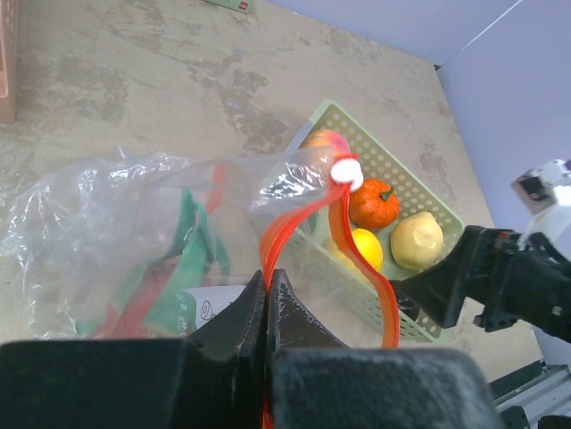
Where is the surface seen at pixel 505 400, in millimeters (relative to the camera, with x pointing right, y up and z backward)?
(355, -301, -565)

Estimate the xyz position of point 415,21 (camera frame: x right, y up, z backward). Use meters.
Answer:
(0.270, 0.424, -0.741)

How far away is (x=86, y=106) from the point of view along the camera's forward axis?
0.390 meters

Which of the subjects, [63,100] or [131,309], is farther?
[63,100]

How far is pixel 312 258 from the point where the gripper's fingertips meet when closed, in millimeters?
260

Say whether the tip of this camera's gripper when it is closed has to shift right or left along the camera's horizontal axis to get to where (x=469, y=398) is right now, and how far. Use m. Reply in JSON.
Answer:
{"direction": "right", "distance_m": 0.024}

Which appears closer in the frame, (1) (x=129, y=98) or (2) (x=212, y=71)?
(1) (x=129, y=98)

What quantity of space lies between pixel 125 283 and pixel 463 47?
3.011 ft

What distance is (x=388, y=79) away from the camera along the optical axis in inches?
28.73

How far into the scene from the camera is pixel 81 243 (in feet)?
1.072

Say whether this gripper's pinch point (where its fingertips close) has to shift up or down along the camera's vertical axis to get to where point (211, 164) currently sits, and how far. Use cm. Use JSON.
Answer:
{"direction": "up", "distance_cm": 9.1}

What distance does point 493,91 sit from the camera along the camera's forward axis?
2.575 feet

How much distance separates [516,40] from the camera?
2.451ft

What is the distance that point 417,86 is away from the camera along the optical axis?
78.5cm

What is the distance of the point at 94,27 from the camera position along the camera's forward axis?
16.90 inches

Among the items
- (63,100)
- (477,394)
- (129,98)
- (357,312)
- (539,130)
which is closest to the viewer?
(477,394)

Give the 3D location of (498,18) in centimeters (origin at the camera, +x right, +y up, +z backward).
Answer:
(47.2, 45.1, -77.7)

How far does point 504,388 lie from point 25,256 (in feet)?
2.302

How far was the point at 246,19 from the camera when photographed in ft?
1.889

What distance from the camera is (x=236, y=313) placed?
0.094m

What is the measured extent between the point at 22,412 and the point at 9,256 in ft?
1.182

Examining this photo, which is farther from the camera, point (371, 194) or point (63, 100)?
point (371, 194)

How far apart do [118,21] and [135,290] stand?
0.356 metres

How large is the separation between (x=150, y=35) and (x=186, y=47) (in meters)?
0.049

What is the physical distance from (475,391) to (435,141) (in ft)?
2.572

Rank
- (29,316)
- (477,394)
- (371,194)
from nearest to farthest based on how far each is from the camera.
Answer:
(477,394) → (29,316) → (371,194)

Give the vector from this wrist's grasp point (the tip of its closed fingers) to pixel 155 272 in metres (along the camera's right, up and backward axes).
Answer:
(-0.123, -0.028, -0.189)
